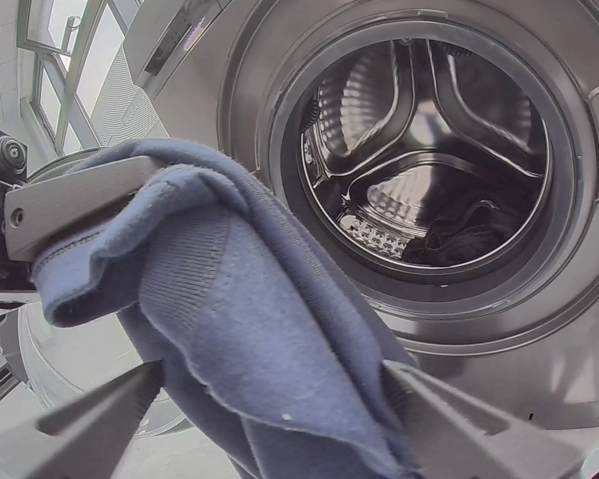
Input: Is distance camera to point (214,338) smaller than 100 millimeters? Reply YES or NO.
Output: YES.
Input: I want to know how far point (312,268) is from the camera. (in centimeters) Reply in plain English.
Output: From the lens, point (312,268) is about 8.3 centimeters away.
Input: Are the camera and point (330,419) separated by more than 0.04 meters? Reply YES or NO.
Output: YES.
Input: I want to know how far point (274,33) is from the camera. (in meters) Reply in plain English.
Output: The camera sees point (274,33) at a depth of 0.216 meters.
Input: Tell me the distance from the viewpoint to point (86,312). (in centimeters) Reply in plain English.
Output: Point (86,312) sits 6.8 centimeters from the camera.
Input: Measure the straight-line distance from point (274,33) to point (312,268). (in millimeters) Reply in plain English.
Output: The actual distance between point (274,33) and point (312,268) is close to 246 millimeters.
